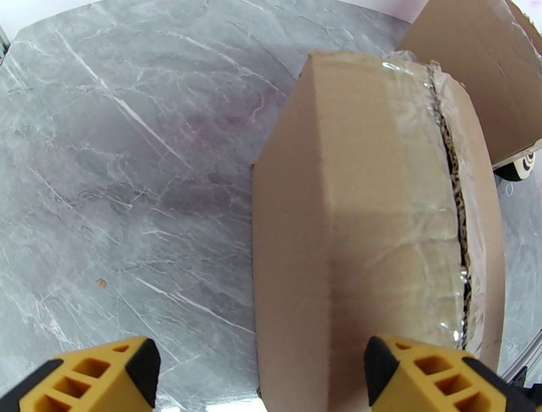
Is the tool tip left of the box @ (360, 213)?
yes
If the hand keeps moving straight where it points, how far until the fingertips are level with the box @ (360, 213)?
38 millimetres forward.
